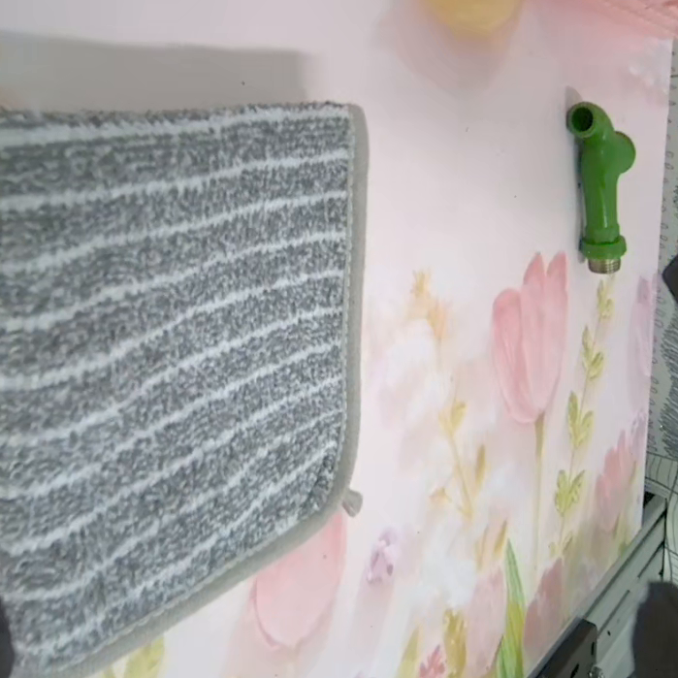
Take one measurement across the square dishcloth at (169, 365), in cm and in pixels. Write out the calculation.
True span ≈ 13.0 cm
Edges: (162, 113), (177, 618)
Span in the image = √((177 - 162)² + (618 - 113)²) = 505 px
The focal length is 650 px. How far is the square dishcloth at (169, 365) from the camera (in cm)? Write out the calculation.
Depth = focal length · true span / span in the image = 650 · 13.0 / 505 = 16.7 cm
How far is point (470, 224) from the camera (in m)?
0.328
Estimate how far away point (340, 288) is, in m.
0.229
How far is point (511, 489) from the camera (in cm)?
38.6
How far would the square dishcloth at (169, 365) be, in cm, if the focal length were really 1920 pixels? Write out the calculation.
Depth = focal length · true span / span in the image = 1920 · 13.0 / 505 = 49.4 cm
